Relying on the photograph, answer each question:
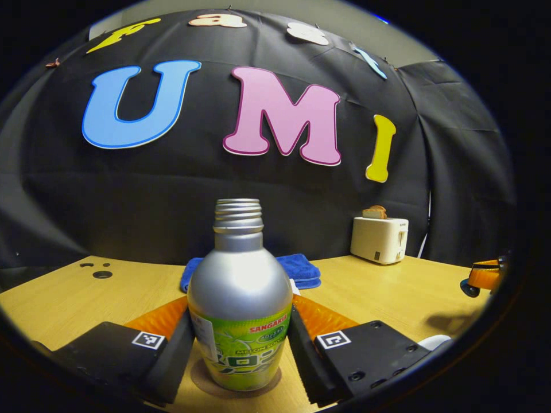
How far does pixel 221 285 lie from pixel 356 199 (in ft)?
2.052

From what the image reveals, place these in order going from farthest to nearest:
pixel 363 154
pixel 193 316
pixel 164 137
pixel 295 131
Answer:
pixel 363 154 > pixel 295 131 > pixel 164 137 > pixel 193 316

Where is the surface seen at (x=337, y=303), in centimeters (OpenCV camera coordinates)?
(13.8, 22.1, 31.7)

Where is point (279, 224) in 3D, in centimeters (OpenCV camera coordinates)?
(1.3, 5.8, 51.7)

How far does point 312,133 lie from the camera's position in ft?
1.567

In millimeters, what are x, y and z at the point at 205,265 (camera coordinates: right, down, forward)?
(-35, 35, 84)

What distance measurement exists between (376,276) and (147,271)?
25.51 inches

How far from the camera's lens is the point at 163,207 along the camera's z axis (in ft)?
1.251

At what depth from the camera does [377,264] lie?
1.801 ft

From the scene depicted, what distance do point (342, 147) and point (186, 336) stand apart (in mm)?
611

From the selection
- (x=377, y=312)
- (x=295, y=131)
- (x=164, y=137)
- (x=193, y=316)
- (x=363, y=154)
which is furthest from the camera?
(x=363, y=154)

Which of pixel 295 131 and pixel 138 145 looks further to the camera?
pixel 295 131

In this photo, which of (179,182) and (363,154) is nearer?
(179,182)

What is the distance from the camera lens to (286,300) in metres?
0.086

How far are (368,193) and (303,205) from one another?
0.293 meters

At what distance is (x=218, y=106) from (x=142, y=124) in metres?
0.192

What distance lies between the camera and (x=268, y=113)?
419mm

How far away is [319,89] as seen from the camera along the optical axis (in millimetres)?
466

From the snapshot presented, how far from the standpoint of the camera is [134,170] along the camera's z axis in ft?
1.079

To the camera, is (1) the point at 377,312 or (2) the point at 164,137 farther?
(2) the point at 164,137

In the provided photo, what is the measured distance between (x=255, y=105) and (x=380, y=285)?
60.8cm

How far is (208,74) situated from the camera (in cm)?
34.1

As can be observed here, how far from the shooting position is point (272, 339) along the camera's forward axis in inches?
3.00
